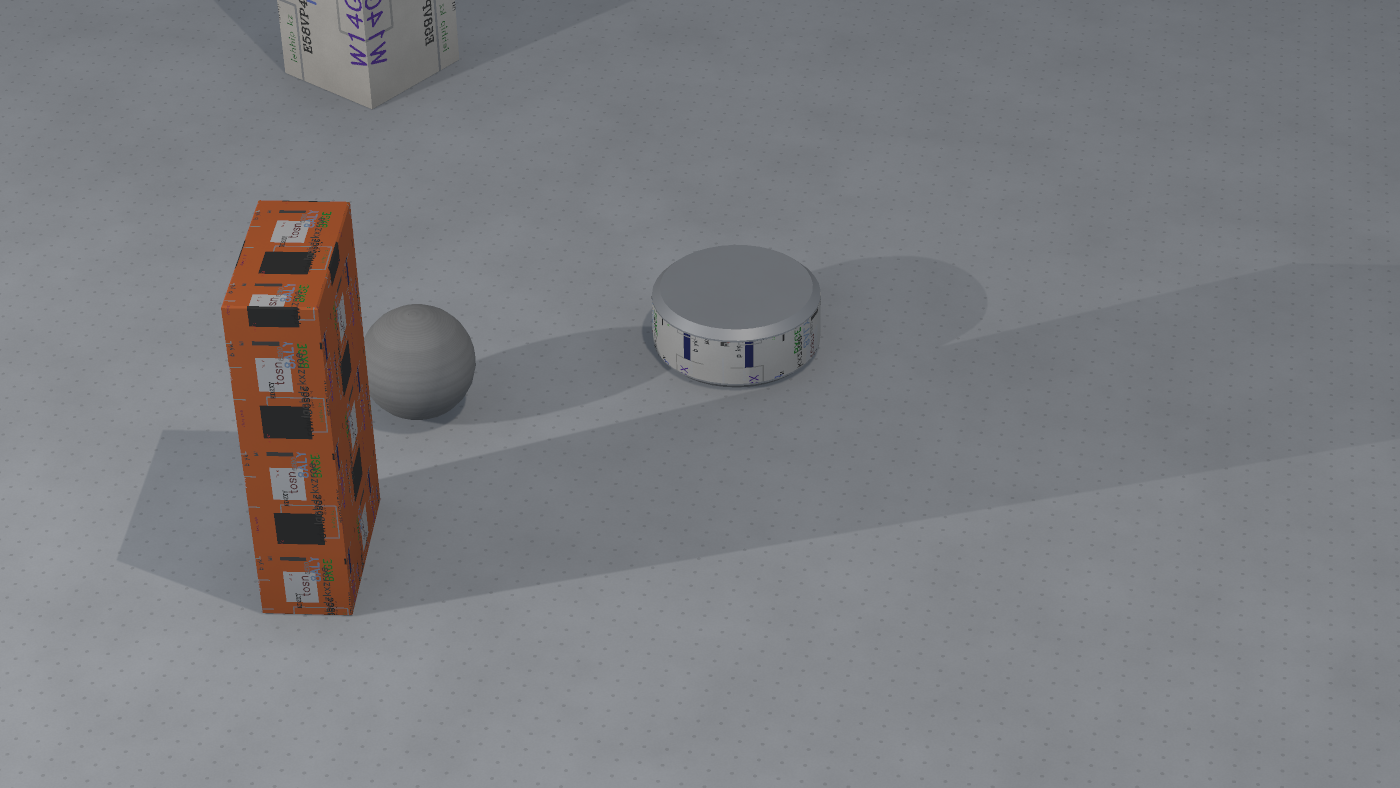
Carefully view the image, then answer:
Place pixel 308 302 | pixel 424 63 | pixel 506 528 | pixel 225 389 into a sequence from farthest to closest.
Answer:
pixel 424 63
pixel 225 389
pixel 506 528
pixel 308 302

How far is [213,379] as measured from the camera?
1.413 meters

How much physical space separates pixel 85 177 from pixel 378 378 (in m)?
0.314

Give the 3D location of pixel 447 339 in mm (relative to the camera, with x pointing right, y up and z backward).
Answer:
(-121, 26, -1353)

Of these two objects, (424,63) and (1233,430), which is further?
(424,63)

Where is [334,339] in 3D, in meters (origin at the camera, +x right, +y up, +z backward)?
(-0.156, 0.023, -1.203)

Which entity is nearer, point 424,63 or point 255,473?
point 255,473

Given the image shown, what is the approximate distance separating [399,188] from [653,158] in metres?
0.144

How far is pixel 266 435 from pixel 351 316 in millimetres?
72

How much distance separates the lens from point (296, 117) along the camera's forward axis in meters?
1.626

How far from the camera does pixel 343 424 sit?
1229 millimetres

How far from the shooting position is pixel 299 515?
4.033ft

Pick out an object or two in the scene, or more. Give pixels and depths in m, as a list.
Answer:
- can (736,315): 1.391 m

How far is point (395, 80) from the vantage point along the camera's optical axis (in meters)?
1.638

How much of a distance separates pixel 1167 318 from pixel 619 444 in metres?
0.298

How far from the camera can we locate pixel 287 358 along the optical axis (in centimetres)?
118.0

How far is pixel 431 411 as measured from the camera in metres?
1.361

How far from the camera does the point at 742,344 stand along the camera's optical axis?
1381mm
